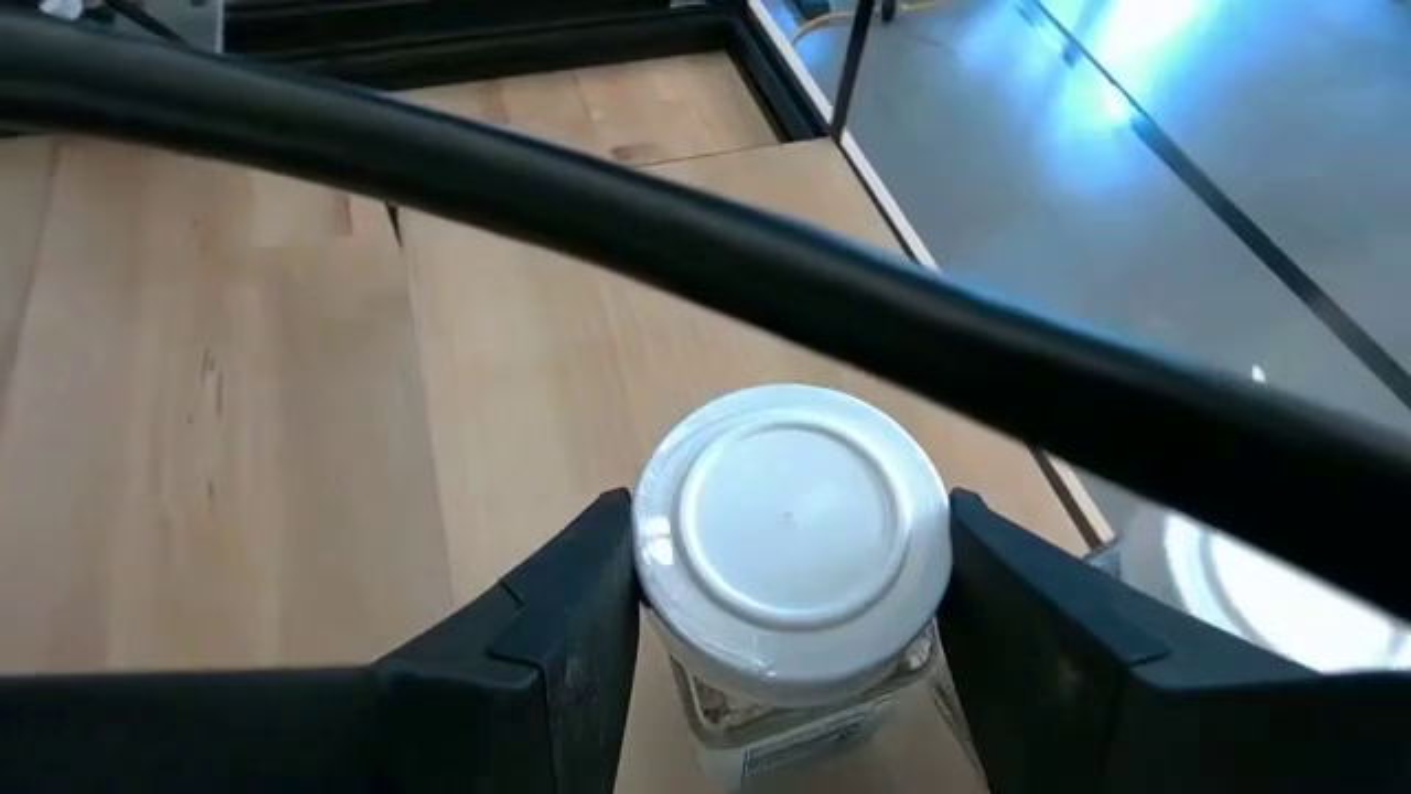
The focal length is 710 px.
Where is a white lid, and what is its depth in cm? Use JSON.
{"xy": [790, 510], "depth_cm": 9.4}
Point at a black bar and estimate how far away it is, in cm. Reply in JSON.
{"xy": [849, 73], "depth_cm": 30.4}
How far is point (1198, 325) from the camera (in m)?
1.543
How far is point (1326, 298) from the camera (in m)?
1.618
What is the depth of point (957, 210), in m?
1.689
